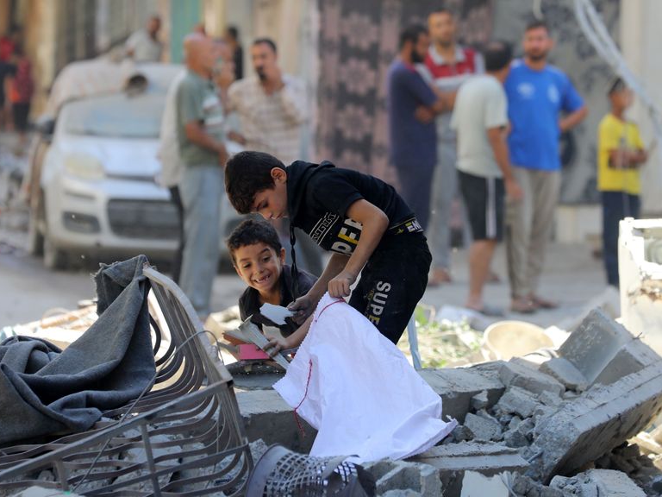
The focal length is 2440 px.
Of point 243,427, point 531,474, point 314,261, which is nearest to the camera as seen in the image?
point 243,427

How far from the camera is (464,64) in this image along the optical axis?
22.5 metres

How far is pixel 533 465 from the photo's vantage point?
9.84 meters

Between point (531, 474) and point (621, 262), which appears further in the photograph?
point (621, 262)

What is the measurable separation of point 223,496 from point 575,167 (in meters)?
21.7

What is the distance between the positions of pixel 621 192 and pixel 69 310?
477 centimetres

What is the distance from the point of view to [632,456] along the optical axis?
1137 cm

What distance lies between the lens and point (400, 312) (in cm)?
1028

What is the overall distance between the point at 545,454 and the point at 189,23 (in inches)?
1158

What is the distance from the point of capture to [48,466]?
836cm

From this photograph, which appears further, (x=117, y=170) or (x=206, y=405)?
(x=117, y=170)

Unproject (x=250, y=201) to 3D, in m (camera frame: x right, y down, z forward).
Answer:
(-0.32, -0.18, 9.61)

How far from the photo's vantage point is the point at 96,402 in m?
9.24

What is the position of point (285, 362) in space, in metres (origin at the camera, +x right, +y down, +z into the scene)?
(-0.19, 0.47, 10.10)

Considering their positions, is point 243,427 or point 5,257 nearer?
point 243,427

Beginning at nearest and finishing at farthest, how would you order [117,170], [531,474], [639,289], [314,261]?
[531,474] < [639,289] < [314,261] < [117,170]

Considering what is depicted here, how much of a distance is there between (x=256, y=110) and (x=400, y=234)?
9.52 metres

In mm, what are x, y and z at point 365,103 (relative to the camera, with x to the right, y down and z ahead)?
(417, -1734, 29106)

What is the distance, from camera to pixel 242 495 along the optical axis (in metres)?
8.19

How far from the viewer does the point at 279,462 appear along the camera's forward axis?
8.28 metres

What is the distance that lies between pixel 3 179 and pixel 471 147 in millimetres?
19886

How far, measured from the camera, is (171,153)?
728 inches

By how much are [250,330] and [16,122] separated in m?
36.2
